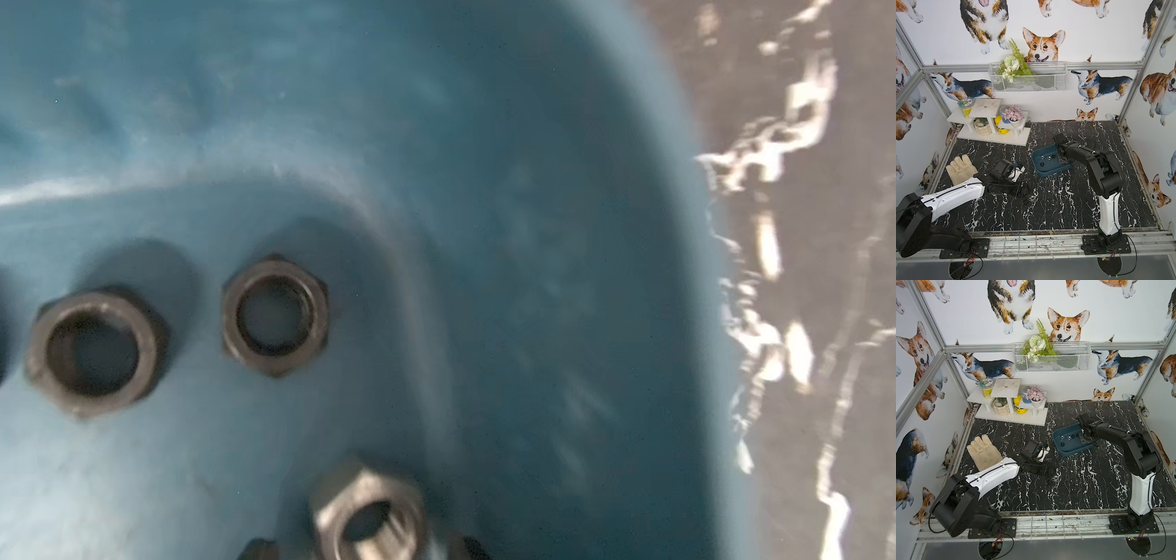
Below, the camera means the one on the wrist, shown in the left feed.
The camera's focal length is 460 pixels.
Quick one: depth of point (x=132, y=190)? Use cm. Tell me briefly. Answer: Measured from the camera, point (x=132, y=190) is 8.3 centimetres away.
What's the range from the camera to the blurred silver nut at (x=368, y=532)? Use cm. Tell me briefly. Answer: The depth of the blurred silver nut at (x=368, y=532) is 10.3 centimetres.
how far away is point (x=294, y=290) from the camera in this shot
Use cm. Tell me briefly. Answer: The depth of point (x=294, y=290) is 9.2 centimetres.
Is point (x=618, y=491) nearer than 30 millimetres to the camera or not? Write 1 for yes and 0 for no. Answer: 0
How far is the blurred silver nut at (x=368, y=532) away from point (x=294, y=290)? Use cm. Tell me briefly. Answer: distance from the blurred silver nut at (x=368, y=532) to point (x=294, y=290) is roughly 5.5 centimetres
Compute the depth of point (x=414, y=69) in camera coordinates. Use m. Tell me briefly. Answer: In camera coordinates, point (x=414, y=69) has a depth of 0.065 metres.
